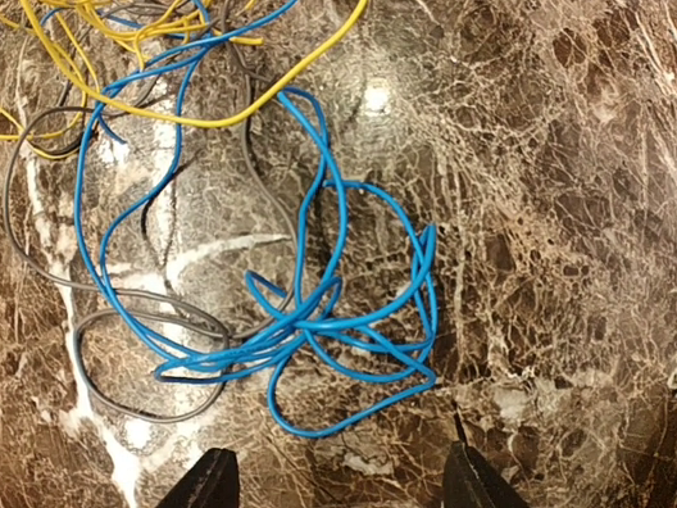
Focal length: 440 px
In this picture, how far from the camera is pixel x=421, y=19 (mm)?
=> around 145 mm
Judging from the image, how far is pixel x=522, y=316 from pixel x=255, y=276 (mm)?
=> around 85 mm
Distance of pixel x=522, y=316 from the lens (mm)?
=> around 130 mm
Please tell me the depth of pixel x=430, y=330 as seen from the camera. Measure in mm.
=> around 121 mm
